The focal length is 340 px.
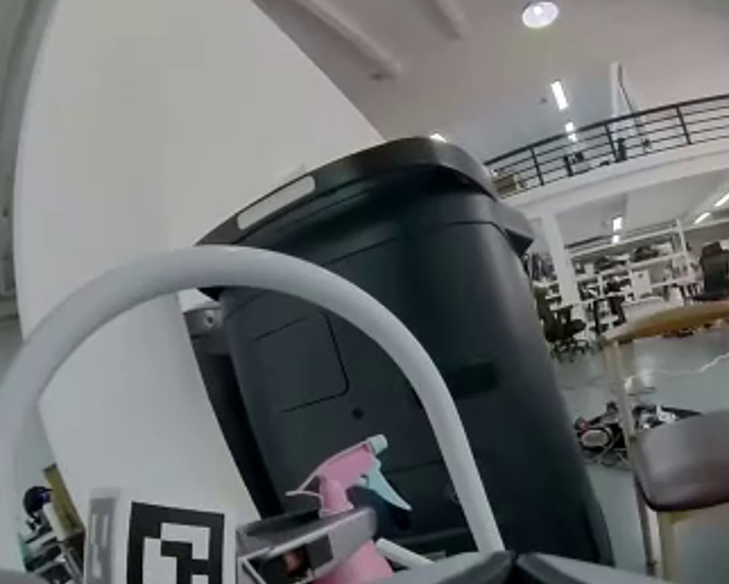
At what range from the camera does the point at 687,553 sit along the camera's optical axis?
18.23 inches

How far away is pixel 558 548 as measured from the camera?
1.192ft

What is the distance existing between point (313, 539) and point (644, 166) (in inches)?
234.09

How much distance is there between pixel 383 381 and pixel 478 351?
0.140 m

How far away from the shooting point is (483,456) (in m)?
0.415

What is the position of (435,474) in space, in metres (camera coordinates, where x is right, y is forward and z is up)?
(0.088, 0.439, -0.256)

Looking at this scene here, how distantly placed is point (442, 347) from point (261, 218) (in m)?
0.300

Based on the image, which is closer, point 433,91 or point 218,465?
point 218,465

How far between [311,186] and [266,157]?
6.367 feet

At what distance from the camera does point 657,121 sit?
3.940 meters

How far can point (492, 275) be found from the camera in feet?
1.513

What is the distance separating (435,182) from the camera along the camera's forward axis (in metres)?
0.474

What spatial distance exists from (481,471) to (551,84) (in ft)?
20.910

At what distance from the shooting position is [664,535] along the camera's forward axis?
1.019ft

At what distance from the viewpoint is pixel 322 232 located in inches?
21.05

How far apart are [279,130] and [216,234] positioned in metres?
2.089

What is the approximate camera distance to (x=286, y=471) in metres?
0.560

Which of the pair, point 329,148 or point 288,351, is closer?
point 288,351

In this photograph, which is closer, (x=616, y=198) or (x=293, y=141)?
(x=293, y=141)

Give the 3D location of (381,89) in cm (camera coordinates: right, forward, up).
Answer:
(8.5, 592.2, 343.3)

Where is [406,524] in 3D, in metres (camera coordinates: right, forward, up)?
(0.041, 0.451, -0.347)

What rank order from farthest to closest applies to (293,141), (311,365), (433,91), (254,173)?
(433,91) → (293,141) → (254,173) → (311,365)

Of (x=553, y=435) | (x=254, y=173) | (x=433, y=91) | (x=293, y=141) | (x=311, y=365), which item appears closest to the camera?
(x=553, y=435)
